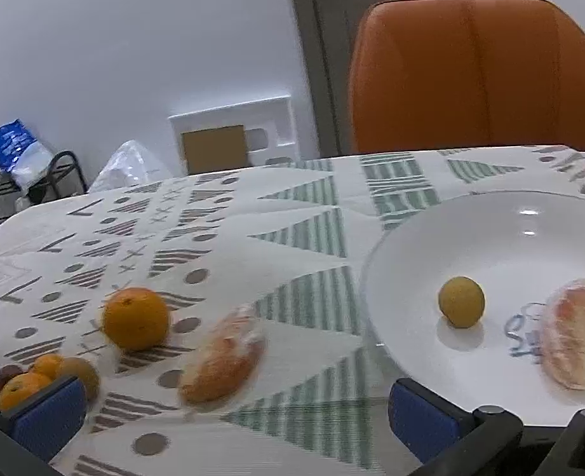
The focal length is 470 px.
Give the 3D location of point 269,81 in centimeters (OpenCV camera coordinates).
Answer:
(-7.2, -55.4, 162.2)

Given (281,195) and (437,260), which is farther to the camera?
(281,195)

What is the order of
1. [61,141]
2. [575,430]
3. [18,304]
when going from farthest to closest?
[61,141] > [18,304] > [575,430]

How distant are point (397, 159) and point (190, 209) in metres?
0.21

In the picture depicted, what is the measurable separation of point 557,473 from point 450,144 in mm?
685

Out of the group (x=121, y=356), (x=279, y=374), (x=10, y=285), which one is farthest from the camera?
(x=10, y=285)

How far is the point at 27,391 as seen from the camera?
21.3cm

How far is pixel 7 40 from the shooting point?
1.58 m

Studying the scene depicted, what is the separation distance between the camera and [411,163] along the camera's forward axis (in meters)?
0.46

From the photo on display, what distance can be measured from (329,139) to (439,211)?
143.9 centimetres

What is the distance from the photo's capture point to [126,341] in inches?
10.56

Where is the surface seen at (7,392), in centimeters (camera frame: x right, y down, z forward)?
(-15.2, 8.2, 21.2)

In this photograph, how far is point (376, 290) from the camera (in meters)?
0.24

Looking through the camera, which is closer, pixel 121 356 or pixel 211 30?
pixel 121 356

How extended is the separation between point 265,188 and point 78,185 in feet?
5.41

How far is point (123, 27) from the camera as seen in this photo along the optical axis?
5.082 ft

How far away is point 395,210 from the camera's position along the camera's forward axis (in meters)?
0.37

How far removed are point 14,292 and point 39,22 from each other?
166.2 cm

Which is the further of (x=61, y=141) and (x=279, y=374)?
(x=61, y=141)

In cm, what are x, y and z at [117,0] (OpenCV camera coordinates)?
(-61.3, -88.2, 150.1)

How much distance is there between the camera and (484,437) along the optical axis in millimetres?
77

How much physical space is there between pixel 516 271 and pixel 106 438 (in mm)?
259

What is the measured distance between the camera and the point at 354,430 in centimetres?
20.4
